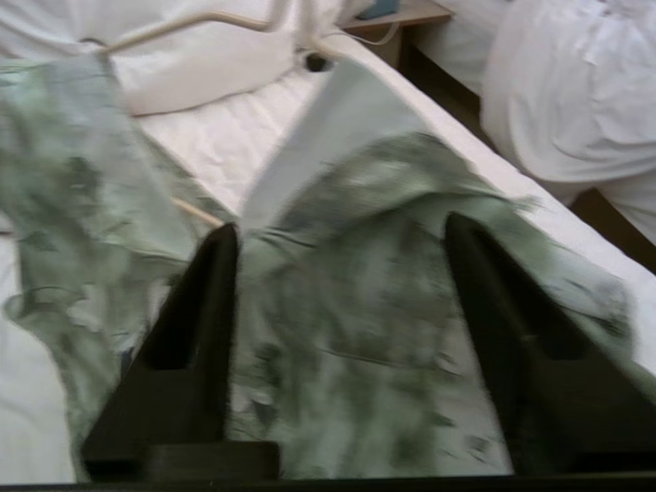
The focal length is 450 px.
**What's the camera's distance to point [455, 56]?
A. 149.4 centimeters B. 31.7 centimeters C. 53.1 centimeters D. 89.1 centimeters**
A

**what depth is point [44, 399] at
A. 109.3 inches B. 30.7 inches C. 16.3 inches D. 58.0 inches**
C

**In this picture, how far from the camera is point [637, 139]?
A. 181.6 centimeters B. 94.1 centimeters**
B

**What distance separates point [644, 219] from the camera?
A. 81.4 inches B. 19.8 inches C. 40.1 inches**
C

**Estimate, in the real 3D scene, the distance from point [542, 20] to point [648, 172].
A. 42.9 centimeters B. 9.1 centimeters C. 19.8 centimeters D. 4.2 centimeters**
A

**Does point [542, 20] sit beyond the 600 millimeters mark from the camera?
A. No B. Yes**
B

